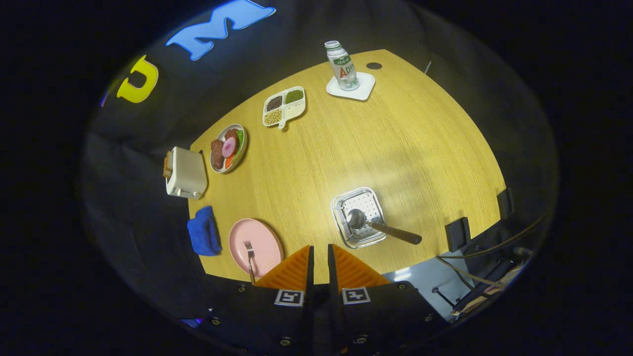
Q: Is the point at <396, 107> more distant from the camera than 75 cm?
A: no
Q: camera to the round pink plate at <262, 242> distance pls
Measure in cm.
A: 38.3 cm
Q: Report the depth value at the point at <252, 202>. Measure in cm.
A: 43.2 cm
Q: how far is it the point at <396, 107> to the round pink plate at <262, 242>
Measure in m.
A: 0.560 m
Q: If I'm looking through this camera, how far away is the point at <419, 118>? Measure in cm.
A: 32.3 cm
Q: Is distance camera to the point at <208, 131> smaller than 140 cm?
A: yes
